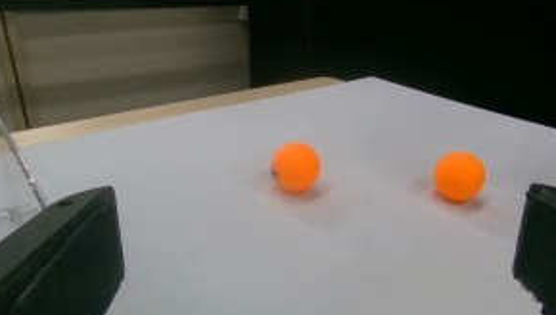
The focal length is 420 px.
- farther of pixel [378, 171] and pixel [432, 308]: pixel [378, 171]
- 3D distance between pixel [22, 58] and pixel [432, 308]: 1.48 meters
- est. distance pixel [369, 12] to pixel [183, 131]: 0.92 meters
- pixel [22, 58] depth from viewpoint: 1.33 meters
